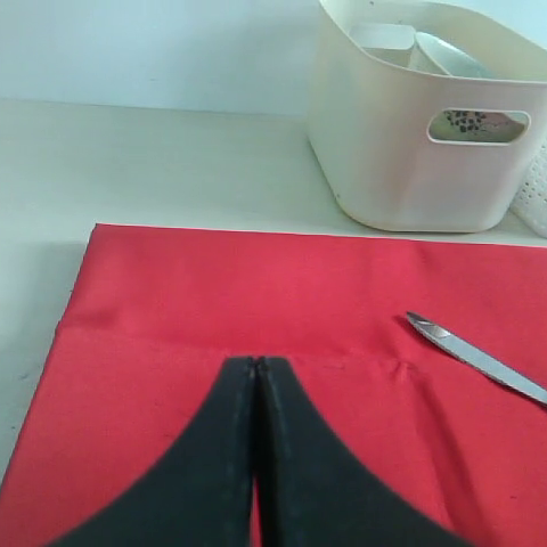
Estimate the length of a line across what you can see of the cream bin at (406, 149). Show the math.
Physical size ≈ 23.1 cm
Edges: (308, 103), (546, 134)
Size in the image = √((546 - 308)² + (134 - 103)²) = 240 px
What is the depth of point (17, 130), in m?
0.583
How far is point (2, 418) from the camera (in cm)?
30.7
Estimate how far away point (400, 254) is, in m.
0.437
